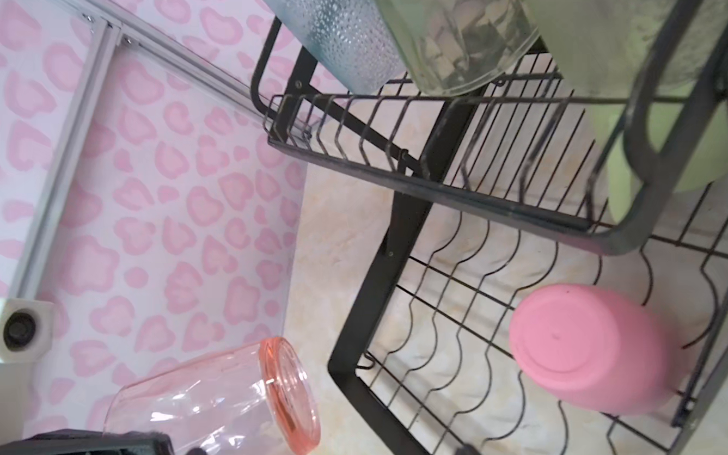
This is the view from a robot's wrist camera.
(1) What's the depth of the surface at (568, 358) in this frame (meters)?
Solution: 0.216m
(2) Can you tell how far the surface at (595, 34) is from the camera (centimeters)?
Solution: 14.9cm
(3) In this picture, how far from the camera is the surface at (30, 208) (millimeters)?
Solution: 485mm
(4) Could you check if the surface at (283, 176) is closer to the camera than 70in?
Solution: yep
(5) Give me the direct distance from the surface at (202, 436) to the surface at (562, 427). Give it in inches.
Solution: 11.5in
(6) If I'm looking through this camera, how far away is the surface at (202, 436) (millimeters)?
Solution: 169mm
